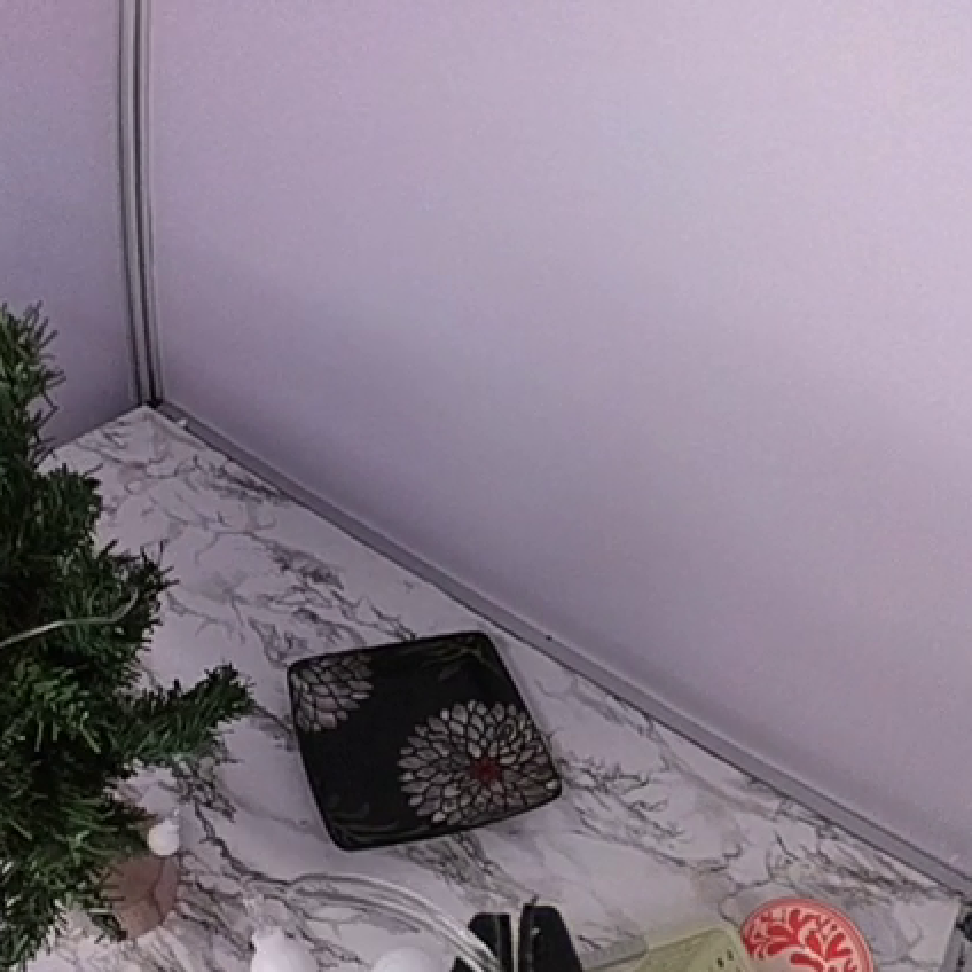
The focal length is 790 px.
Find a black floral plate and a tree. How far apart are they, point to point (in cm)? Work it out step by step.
Black floral plate: pixel (420, 739), depth ~ 64.8 cm
Tree: pixel (3, 688), depth ~ 28.0 cm
Gap in the image plane ~ 17.2 cm
Depth gap = 64.8 - 28.0 = 36.8 cm
Straight-line distance = sqrt(gap in the image plane**2 + depth gap**2) = sqrt(17.2**2 + 36.8**2) = 40.6 cm
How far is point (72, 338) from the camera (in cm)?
87.0
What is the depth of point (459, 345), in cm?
68.2
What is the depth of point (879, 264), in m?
0.451
